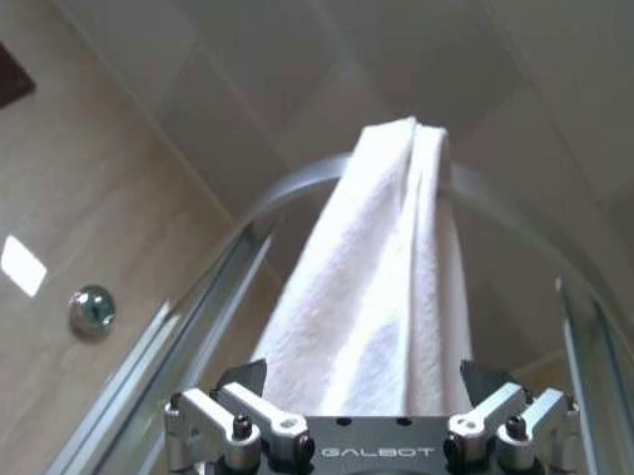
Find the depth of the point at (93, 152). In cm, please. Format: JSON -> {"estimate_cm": 111.1}
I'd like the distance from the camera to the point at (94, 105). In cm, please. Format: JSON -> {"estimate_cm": 116.1}
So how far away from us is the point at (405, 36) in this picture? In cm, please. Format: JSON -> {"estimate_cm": 93.1}
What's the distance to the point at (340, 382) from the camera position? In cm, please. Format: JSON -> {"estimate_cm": 29.1}
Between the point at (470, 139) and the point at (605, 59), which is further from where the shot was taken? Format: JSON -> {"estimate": "point at (470, 139)"}
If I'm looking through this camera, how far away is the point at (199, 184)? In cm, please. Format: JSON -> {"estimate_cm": 129.4}
